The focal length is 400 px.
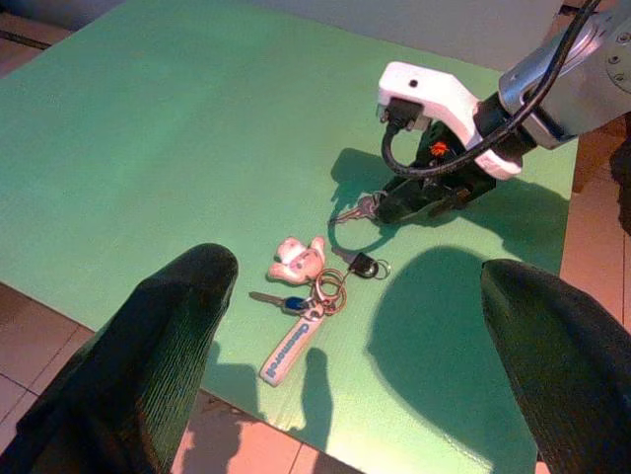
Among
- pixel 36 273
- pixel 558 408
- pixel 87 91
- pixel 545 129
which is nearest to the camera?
pixel 558 408

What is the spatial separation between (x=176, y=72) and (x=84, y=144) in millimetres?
133

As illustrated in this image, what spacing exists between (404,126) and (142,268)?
217 mm

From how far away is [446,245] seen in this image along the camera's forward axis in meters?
0.331

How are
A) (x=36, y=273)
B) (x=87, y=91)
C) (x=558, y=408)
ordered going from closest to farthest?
1. (x=558, y=408)
2. (x=36, y=273)
3. (x=87, y=91)

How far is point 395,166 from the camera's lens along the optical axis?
0.236 metres

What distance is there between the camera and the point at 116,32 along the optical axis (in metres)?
0.489

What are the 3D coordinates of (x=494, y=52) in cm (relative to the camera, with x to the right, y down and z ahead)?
(19.9, -20.6, 45.1)

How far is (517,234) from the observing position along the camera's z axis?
343 mm

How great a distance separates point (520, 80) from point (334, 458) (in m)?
0.252

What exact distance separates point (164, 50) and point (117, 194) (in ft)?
0.711

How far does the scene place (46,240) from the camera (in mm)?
317

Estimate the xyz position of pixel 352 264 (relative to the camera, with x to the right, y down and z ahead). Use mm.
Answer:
(27, 22, 314)

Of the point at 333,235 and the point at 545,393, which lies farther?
the point at 333,235

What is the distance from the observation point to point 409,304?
11.87 inches

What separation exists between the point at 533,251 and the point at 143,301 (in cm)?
33.8

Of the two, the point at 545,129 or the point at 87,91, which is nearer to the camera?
the point at 545,129

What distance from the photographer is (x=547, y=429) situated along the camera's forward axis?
0.241 ft

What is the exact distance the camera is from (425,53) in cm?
48.0

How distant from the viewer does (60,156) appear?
368mm

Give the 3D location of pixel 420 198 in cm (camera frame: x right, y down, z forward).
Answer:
(7.4, -2.7, 29.2)

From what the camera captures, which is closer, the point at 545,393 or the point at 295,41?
the point at 545,393

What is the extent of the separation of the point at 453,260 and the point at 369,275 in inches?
2.79
